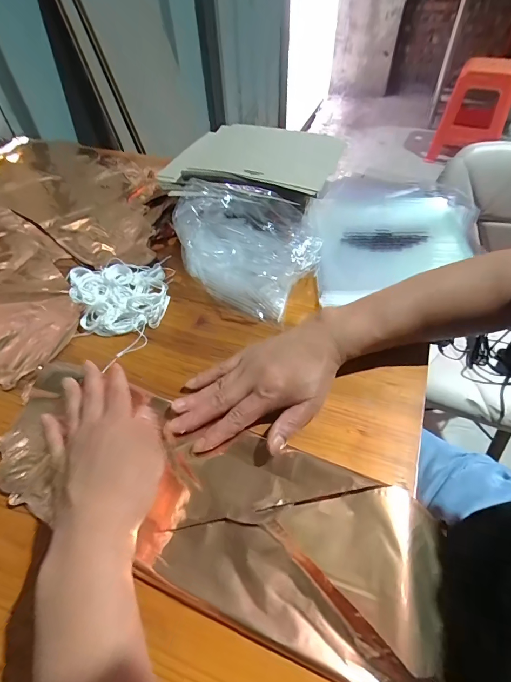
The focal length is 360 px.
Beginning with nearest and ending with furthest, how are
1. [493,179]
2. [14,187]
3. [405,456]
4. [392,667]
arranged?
[392,667]
[405,456]
[14,187]
[493,179]

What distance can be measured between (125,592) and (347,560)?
0.506ft

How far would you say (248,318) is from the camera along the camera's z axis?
1.383 feet

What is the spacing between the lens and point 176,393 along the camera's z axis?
35.9cm

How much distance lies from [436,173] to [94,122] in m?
1.823

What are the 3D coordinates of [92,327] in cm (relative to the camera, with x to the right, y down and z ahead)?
(-18.8, -1.5, 41.0)

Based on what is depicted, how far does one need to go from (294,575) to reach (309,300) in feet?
0.943

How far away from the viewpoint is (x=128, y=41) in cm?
97.0

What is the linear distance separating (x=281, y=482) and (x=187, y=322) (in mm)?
212

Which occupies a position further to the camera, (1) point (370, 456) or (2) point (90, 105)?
(2) point (90, 105)

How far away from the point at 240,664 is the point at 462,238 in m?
0.532

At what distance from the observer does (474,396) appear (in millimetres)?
666

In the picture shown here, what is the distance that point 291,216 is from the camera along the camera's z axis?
0.458 metres

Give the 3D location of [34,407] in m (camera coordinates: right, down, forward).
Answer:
(-0.213, 0.064, 0.342)

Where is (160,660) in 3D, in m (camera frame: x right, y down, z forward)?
(-0.061, 0.205, 0.228)

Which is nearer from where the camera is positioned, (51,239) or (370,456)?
(370,456)

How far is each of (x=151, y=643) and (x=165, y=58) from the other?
1.271 m

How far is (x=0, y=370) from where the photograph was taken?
378 mm

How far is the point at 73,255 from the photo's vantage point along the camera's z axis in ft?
1.648

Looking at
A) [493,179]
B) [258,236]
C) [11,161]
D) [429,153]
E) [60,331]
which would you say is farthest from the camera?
[429,153]

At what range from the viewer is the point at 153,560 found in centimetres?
26.3

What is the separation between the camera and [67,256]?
50.2cm

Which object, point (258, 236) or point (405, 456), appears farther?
point (258, 236)
